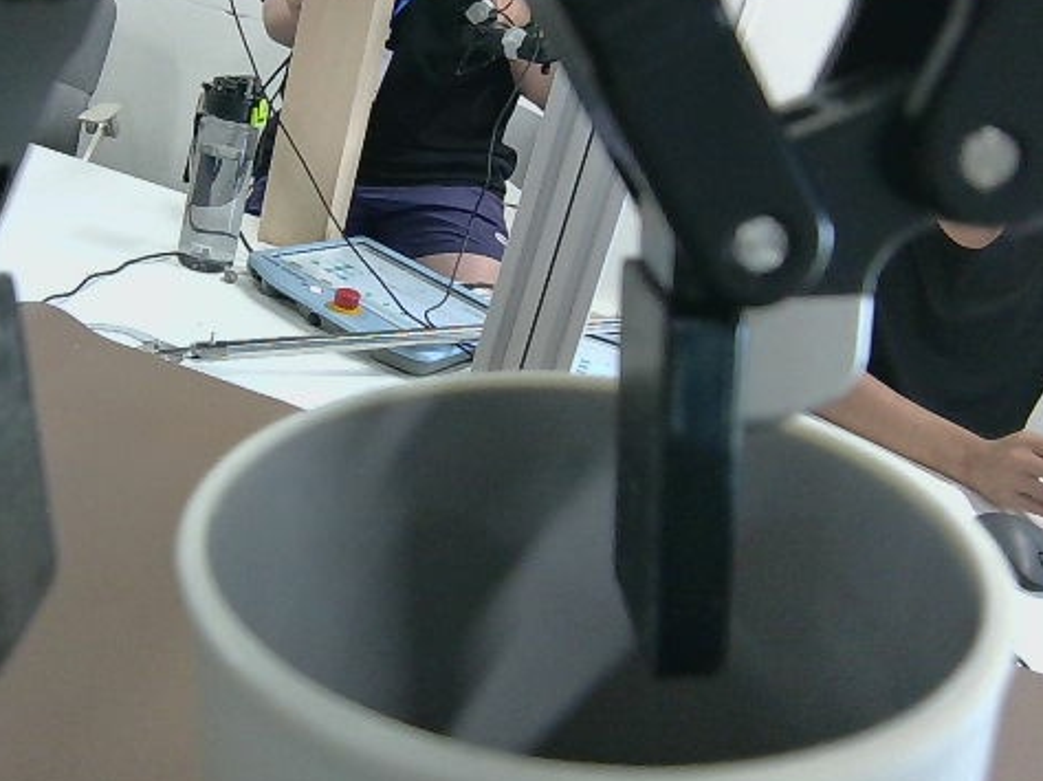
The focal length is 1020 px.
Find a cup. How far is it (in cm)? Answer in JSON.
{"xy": [394, 559], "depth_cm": 14.2}
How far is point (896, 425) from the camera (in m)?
1.177
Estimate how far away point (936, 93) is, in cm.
8.5
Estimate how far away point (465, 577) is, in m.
0.147
